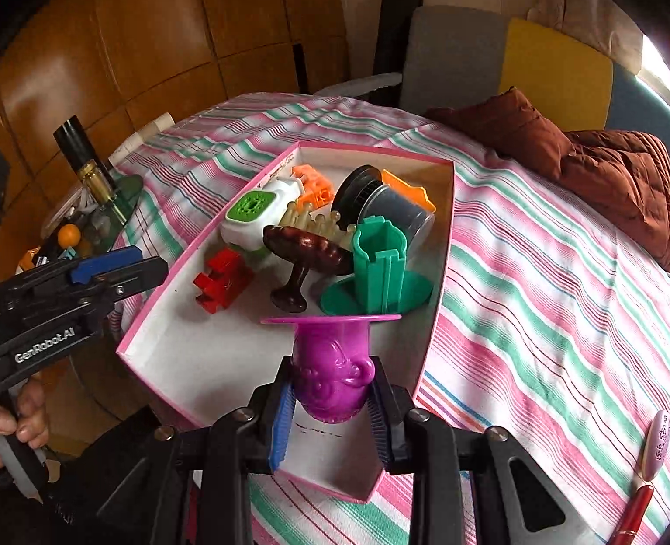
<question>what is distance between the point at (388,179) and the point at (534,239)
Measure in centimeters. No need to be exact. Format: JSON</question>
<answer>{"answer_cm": 16}</answer>
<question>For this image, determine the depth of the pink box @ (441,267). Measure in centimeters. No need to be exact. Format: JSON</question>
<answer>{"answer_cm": 17}</answer>
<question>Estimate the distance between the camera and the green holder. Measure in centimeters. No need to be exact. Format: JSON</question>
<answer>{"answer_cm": 14}</answer>
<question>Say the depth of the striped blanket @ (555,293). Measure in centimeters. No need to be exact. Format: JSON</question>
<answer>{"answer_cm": 18}</answer>
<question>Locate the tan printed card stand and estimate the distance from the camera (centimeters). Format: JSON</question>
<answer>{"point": null, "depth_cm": null}</answer>
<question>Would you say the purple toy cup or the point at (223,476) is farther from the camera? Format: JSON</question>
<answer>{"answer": "purple toy cup"}</answer>
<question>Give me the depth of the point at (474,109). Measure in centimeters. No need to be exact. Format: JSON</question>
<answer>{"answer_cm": 32}</answer>
